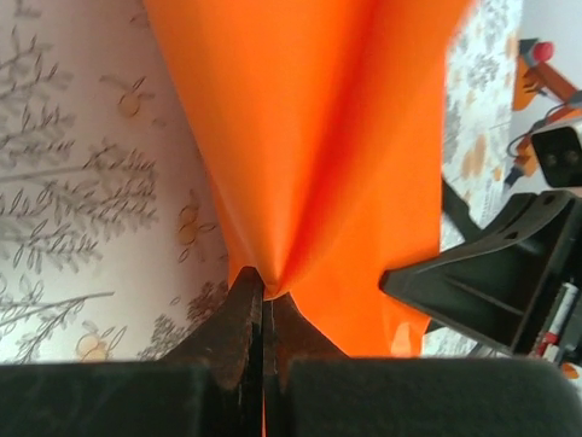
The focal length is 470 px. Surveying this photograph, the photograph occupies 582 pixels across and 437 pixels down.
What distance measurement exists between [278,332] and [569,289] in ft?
0.732

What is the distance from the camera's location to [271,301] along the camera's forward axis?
0.115m

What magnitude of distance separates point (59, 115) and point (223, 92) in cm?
5.3

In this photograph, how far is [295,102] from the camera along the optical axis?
15.6cm

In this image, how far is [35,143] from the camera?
0.463ft

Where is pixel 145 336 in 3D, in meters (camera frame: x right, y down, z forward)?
(-0.059, 0.047, 0.187)

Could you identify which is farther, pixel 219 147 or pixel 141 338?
pixel 141 338

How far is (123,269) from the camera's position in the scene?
0.174 m

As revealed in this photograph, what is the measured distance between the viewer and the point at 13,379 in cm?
3.2

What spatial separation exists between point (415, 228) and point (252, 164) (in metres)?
0.155

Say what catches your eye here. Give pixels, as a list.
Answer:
- paper (336, 99)

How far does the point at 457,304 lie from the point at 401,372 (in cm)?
26.3

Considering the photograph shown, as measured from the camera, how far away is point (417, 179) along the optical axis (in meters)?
0.270

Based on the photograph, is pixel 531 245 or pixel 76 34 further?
pixel 531 245

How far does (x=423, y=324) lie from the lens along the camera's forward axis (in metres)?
0.288

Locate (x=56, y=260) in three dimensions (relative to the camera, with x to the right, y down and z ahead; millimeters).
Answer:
(-78, 14, 151)

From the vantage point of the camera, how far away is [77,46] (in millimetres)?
148
